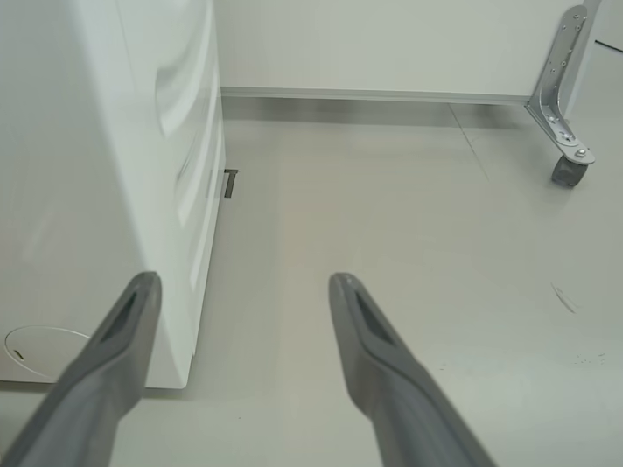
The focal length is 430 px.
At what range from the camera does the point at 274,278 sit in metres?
0.550

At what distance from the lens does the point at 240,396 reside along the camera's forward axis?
42.7 centimetres

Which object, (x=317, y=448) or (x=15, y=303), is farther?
(x=317, y=448)

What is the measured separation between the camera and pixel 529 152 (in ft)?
2.678

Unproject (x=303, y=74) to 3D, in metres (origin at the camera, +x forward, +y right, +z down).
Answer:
(0.761, -0.016, -0.273)

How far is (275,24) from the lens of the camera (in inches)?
27.41

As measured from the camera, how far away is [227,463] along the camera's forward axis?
1.235 feet

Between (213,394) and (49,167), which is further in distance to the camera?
(213,394)

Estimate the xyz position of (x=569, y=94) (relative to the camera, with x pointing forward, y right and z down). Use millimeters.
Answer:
(816, 426, -233)

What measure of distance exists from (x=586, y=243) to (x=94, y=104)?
659 mm

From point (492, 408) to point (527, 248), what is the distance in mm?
259

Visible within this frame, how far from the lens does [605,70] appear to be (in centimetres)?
109.3

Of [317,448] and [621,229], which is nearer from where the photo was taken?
[317,448]

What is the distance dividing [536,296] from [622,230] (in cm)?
20.7

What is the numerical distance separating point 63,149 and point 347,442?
0.351 m

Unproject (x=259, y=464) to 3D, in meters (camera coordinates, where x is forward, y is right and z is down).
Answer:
(0.381, -0.046, 0.207)

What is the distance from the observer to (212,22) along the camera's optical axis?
53.6 centimetres

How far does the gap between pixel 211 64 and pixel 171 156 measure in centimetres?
25.9

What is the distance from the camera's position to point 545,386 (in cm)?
48.0

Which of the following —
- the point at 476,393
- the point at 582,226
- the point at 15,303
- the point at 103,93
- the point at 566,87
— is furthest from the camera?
the point at 566,87

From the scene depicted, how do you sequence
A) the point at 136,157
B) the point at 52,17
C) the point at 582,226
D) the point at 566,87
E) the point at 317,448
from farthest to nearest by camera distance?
the point at 566,87
the point at 582,226
the point at 317,448
the point at 136,157
the point at 52,17

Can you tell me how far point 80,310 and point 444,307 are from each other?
0.409 meters

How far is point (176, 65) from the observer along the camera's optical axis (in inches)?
13.53
